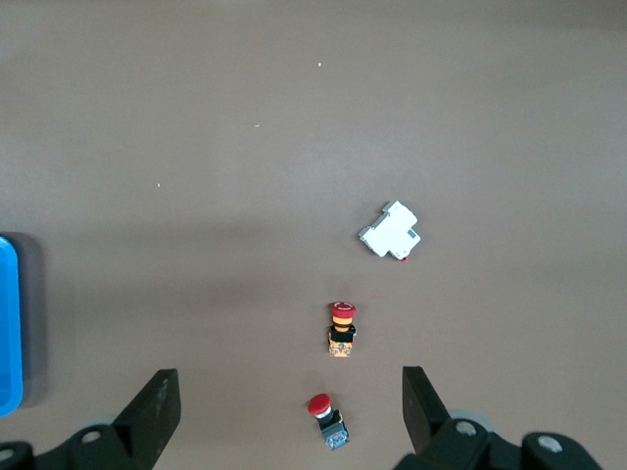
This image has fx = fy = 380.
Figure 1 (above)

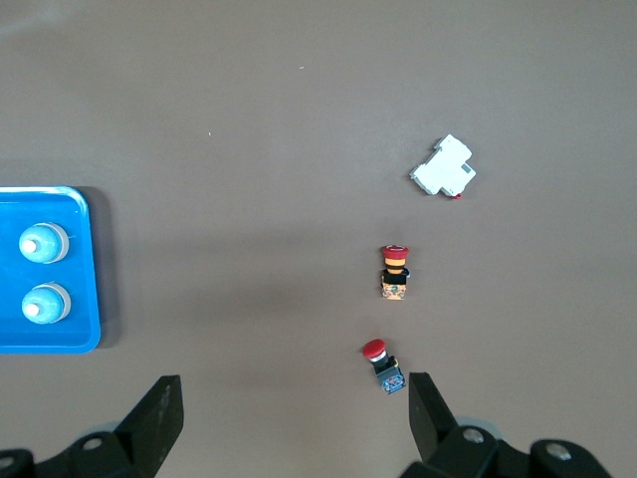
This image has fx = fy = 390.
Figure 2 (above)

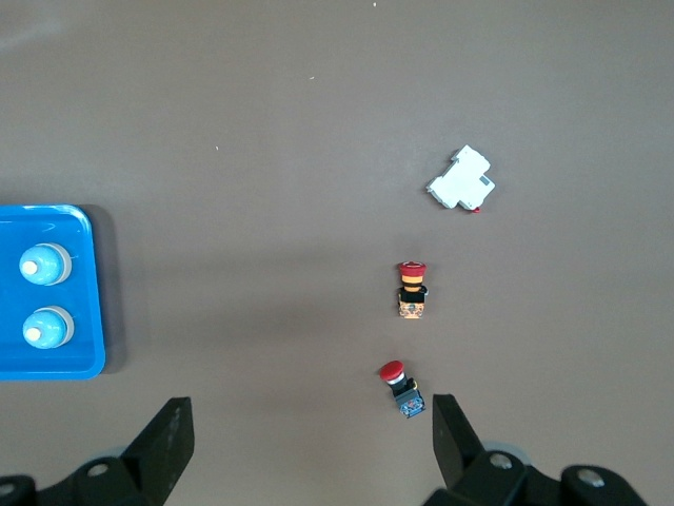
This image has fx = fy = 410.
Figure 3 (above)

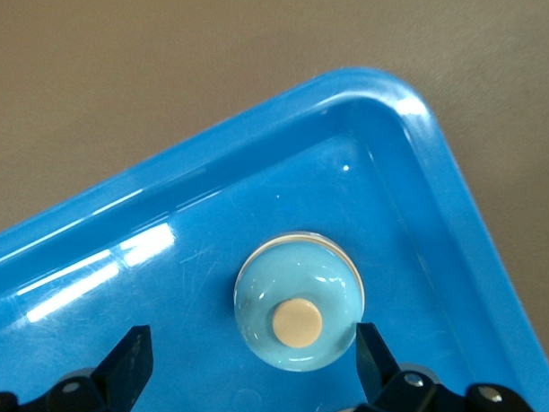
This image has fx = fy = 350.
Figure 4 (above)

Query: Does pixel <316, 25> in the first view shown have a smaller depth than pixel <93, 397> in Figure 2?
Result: Yep
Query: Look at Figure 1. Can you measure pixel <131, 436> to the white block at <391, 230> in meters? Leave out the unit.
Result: 0.476
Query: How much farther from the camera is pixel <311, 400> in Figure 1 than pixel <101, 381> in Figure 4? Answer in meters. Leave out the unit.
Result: 0.491
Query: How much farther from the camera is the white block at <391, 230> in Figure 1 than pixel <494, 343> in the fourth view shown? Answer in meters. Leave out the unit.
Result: 0.404
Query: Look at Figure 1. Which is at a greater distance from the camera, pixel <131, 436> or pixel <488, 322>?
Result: pixel <488, 322>
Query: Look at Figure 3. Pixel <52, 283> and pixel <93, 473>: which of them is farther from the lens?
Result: pixel <52, 283>
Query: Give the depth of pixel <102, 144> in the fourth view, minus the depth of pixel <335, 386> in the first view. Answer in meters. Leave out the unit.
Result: -0.418
